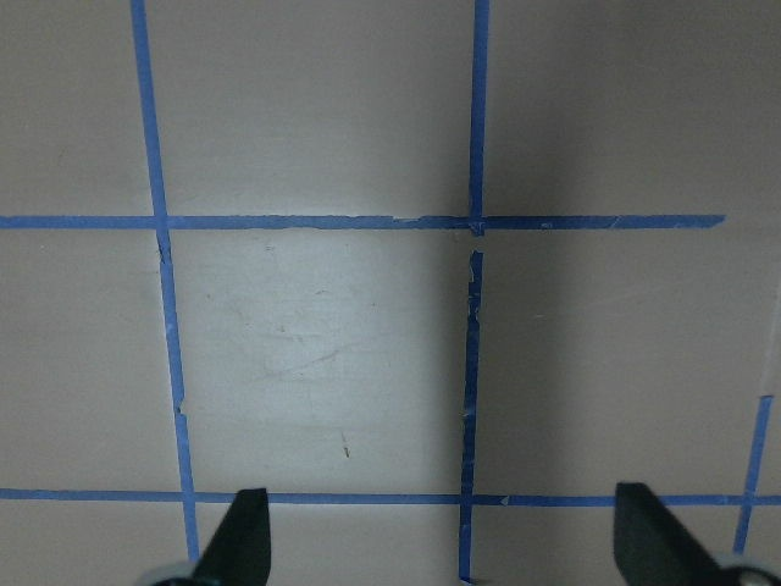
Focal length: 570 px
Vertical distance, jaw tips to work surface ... 28.8cm
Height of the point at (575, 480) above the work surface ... 0.0cm
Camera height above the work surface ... 42.9cm
